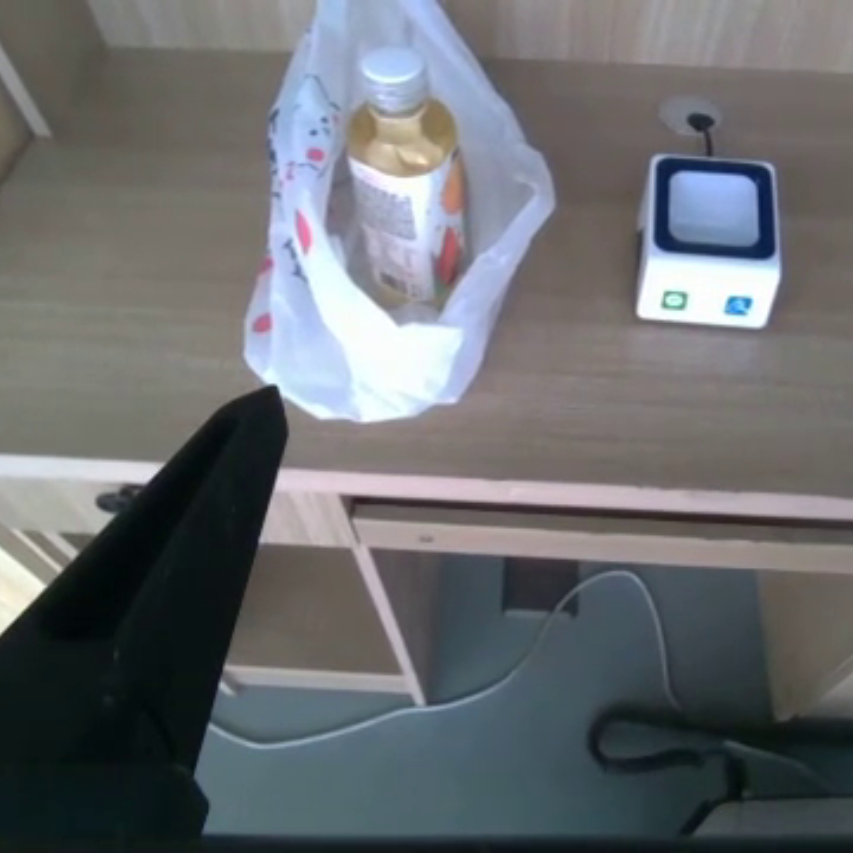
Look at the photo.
Query: How much jaw opening does the bottle require?
(a) 0.067m
(b) 0.256m
(c) 0.131m
Result: (a)
Query: Can you tell how far the bottle is from the camera?
(a) 1.064m
(b) 0.318m
(c) 0.711m
(d) 0.476m
Result: (d)
Query: What is the real-world size of the bottle at its longest?
(a) 0.112m
(b) 0.074m
(c) 0.170m
Result: (c)
Query: Depth reading at the bag?
(a) 0.048m
(b) 0.223m
(c) 0.478m
(d) 0.104m
Result: (c)
Query: The bag at pixel (x=361, y=366) to the bottle at pixel (x=403, y=138), how far?
(a) 0.218m
(b) 0.139m
(c) 0.342m
Result: (b)
